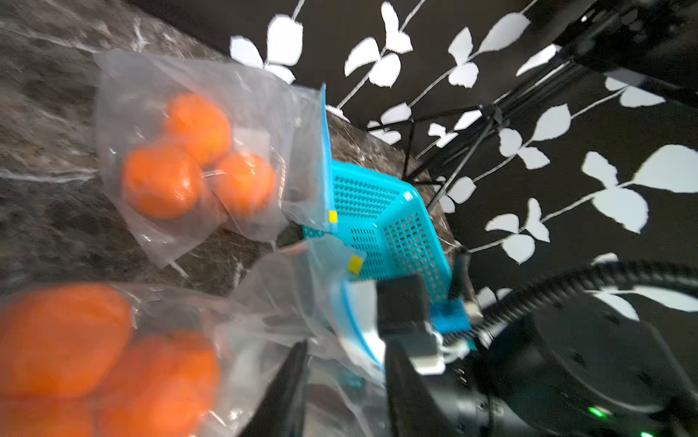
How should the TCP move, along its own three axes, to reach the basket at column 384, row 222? The gripper should go 0.088 meters to the right, 0.164 meters down and 0.392 meters forward.
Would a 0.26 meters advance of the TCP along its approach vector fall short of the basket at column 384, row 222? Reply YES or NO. YES
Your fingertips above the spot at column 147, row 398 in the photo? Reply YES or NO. YES.
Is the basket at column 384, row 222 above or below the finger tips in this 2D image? The basket at column 384, row 222 appears above the finger tips in the 2D image.
